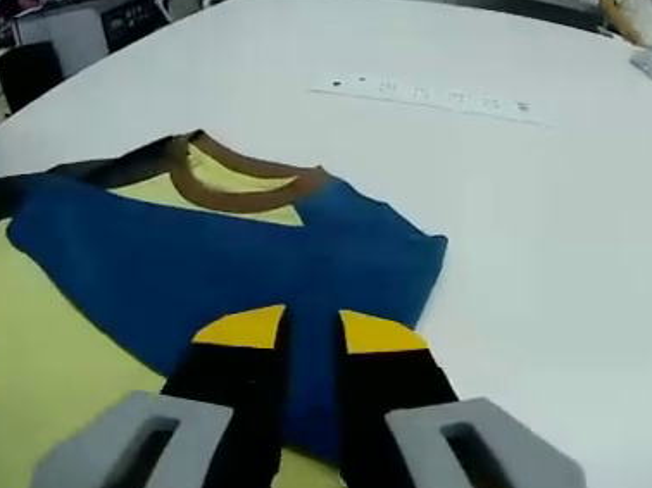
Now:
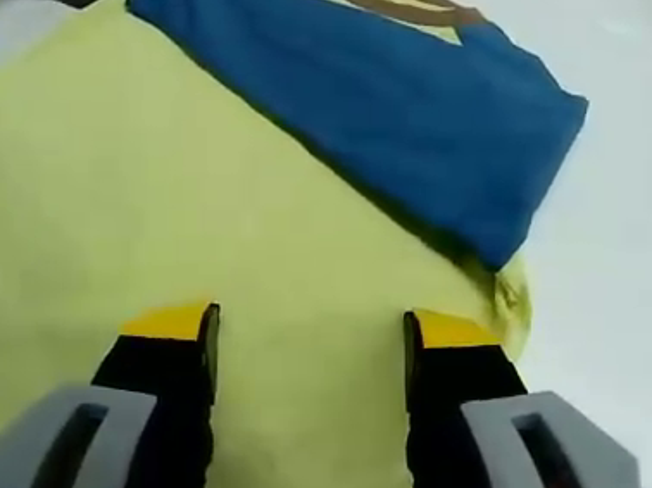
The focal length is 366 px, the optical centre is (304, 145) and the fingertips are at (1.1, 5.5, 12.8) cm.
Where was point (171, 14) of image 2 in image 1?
[41, 245]
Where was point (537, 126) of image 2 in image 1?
[385, 298]
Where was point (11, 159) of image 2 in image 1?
out of view
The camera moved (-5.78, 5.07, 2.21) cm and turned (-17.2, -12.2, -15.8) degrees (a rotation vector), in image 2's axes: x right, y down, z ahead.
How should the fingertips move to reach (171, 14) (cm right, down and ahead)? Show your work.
Match in image 1: (41, 245)
Lens distortion: too large to triangulate
Estimated depth: about 23.3 cm
Right of the camera: about -9.4 cm
Down from the camera: about -9.3 cm
From the fingertips = (right, down, depth) - fingertips = (-9.4, -9.3, 23.3) - (1.1, 5.5, 12.8) = (-10.5, -14.8, 10.5) cm
Is that point where the fingertips would close? no
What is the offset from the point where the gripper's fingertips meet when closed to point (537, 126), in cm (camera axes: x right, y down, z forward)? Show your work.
Match in image 1: (385, 298)
Lens distortion: too large to triangulate
Estimated depth: about 17.0 cm
Right of the camera: about 12.7 cm
Down from the camera: about -1.0 cm
From the fingertips = (right, down, depth) - fingertips = (12.7, -1.0, 17.0) - (1.1, 5.5, 12.8) = (11.6, -6.5, 4.2) cm
Is that point where the fingertips would close? no
